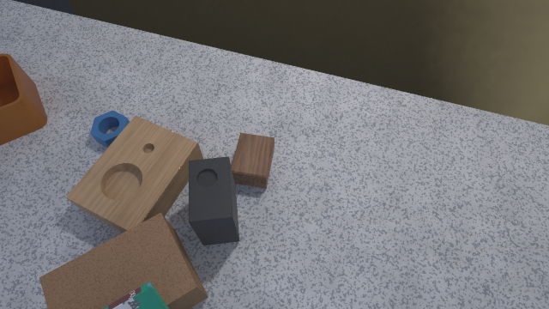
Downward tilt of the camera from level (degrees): 60 deg
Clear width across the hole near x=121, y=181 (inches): 1.6 in
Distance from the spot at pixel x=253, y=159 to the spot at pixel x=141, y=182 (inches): 4.6 in
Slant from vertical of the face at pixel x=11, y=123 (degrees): 0 deg
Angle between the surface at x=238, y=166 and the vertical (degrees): 89 deg
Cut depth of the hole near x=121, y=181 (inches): 0.4 in
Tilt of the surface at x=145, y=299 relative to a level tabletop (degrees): 54 deg
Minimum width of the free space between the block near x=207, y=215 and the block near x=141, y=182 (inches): 0.8 in
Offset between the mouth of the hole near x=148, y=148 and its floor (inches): 0.3 in
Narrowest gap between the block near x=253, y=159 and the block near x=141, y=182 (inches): 1.6 in
